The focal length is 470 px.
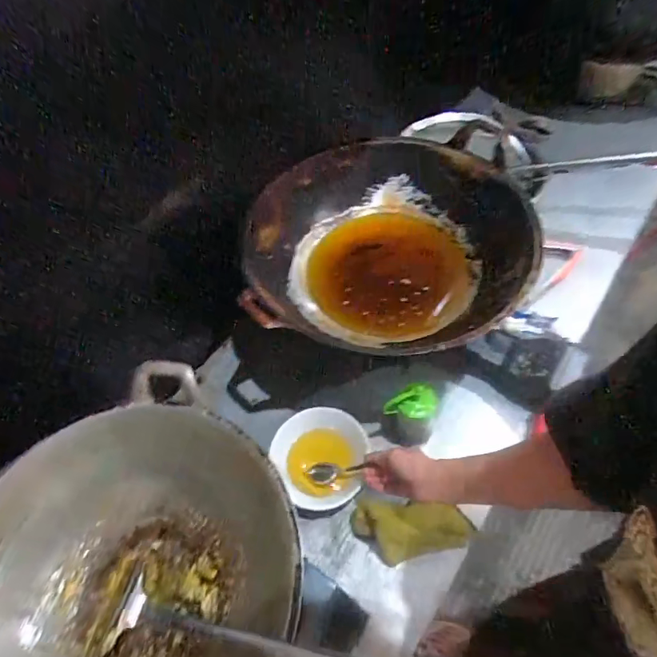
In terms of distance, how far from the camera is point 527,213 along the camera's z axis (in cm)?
95.2

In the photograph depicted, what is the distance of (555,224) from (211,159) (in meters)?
0.73

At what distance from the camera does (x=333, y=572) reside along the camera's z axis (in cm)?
68.0

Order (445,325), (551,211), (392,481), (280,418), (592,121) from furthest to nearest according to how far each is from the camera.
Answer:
(592,121), (551,211), (280,418), (445,325), (392,481)

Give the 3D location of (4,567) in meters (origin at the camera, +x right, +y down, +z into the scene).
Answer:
(-0.360, 0.266, 0.518)

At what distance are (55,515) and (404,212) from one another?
73.1 cm

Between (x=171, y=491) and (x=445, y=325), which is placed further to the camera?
(x=445, y=325)

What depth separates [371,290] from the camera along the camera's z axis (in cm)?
79.2

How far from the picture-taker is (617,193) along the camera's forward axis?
100.8cm

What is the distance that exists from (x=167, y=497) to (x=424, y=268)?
1.788 feet

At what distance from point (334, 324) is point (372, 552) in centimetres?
35.4

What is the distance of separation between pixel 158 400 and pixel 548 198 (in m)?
0.85

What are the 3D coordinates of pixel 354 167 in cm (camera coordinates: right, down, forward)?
(4.8, -29.8, 86.2)

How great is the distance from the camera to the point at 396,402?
0.70m

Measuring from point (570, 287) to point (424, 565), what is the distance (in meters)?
0.68

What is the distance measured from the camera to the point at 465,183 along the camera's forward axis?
865 mm

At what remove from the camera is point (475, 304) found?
2.437 ft

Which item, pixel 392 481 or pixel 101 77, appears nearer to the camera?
pixel 101 77

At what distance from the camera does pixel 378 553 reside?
2.313ft

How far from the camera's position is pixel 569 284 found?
40.11 inches

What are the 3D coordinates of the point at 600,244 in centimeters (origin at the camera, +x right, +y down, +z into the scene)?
(60.0, -18.6, 102.8)

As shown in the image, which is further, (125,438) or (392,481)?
(392,481)

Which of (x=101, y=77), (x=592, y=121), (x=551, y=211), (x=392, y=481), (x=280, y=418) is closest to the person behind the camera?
(x=101, y=77)
